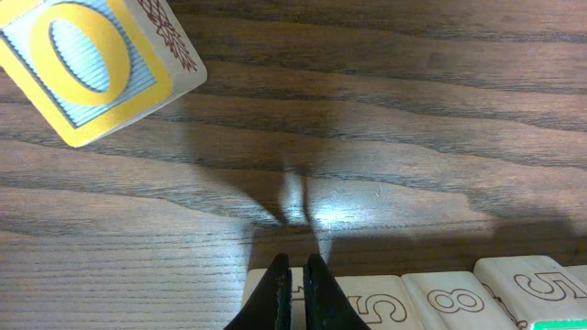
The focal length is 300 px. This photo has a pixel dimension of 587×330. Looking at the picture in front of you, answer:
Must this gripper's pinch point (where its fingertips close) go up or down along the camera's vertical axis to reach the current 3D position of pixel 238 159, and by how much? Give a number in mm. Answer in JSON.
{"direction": "up", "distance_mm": 36}

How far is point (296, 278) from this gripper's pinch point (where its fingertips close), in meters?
0.017

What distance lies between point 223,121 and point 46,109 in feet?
0.147

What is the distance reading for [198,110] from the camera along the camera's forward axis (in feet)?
0.311

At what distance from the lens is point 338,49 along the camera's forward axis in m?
0.090

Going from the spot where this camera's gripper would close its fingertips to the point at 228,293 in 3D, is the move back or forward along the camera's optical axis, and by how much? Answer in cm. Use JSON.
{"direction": "forward", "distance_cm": 2.6}

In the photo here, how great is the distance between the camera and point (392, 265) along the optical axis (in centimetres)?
11.8

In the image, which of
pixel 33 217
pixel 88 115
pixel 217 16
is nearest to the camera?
pixel 88 115

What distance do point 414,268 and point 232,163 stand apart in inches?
3.26

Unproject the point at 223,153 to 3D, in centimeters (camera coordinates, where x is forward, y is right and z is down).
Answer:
(10.0, -2.4, -0.4)

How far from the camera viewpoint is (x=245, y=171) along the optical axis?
0.337 ft

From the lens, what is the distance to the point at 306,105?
95mm

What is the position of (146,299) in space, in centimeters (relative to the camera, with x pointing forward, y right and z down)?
(12.2, -6.1, 5.5)

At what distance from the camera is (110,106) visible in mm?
64

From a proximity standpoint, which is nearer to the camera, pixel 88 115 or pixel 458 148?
pixel 88 115

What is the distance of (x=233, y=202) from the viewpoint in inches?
4.20

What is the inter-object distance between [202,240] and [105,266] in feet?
0.134

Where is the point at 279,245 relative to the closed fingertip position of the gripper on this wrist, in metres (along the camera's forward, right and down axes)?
(0.018, -0.005, -0.003)

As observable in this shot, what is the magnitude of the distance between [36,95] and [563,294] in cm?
16.2

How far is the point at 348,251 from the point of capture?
116mm

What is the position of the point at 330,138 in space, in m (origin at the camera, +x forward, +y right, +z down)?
(0.099, 0.012, -0.009)

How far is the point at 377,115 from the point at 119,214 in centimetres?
9.7

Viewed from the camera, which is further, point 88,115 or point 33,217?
point 33,217

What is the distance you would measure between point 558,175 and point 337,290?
0.096 m

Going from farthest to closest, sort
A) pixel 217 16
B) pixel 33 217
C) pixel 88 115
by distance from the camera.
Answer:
pixel 33 217
pixel 217 16
pixel 88 115

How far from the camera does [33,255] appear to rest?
11.2 centimetres
